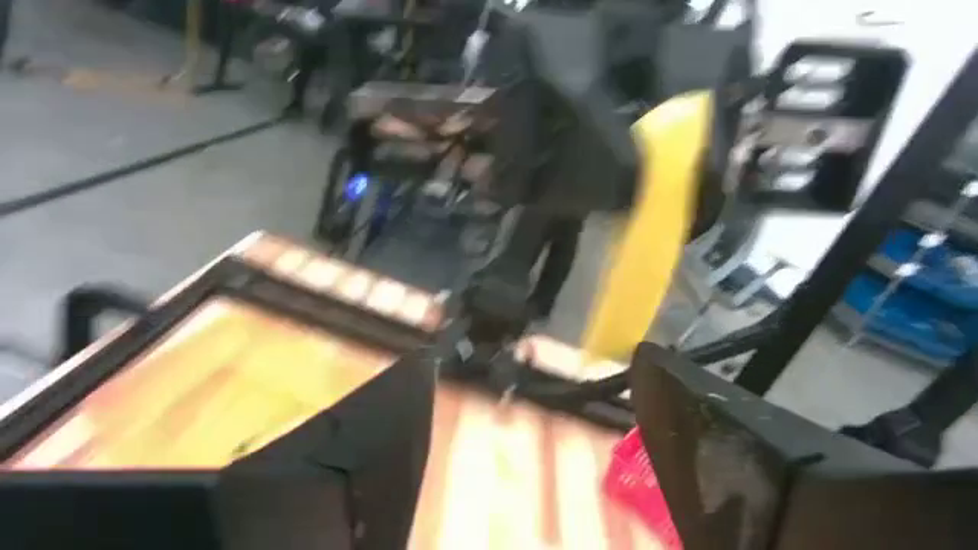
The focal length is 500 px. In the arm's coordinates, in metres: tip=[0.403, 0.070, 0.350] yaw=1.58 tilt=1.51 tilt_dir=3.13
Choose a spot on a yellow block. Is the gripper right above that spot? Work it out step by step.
Yellow block: pixel (670, 132)
Spot straight below the gripper: below the picture
Offset right in the picture: about 0.012 m
Offset up in the picture: about 0.022 m
Picture right, in the arm's axes = (cos(yaw), sin(yaw)) = (cos(1.58), sin(1.58)) = (-0.009, 1.000)
Picture up, in the arm's axes = (-sin(yaw), cos(yaw)) = (-1.000, -0.009)
Move = offset right * picture right + offset up * picture up = 0.012 * (-0.009, 1.000) + 0.022 * (-1.000, -0.009) = (-0.022, 0.012) m
New position = tip + move = (0.403, 0.070) + (-0.022, 0.012) = (0.381, 0.082) m
Length of the move = sqrt((-0.022)^2 + 0.012^2) = 0.025 m
Lined up (within 0.02 m)? 0.025 >= 0.02, so no
